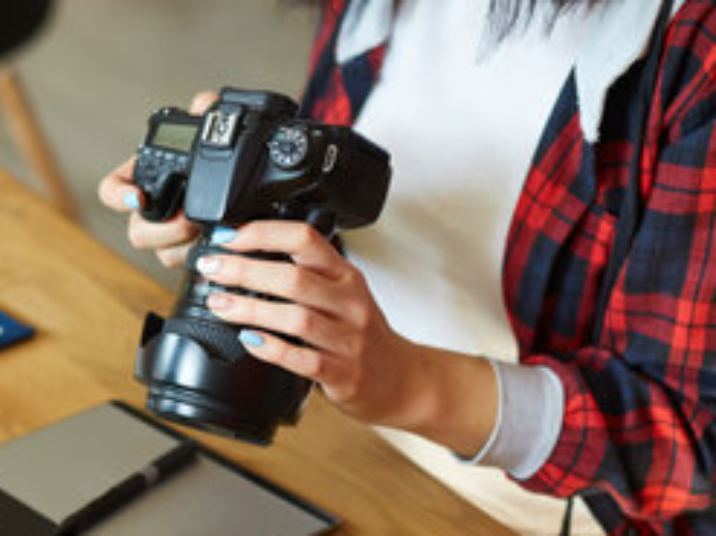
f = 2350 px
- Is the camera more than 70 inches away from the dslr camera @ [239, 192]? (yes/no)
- No
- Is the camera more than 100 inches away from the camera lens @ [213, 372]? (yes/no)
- No
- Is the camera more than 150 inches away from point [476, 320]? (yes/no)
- No
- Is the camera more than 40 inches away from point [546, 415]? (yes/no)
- Yes
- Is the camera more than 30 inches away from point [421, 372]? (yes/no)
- Yes
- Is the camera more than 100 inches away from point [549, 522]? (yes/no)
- No
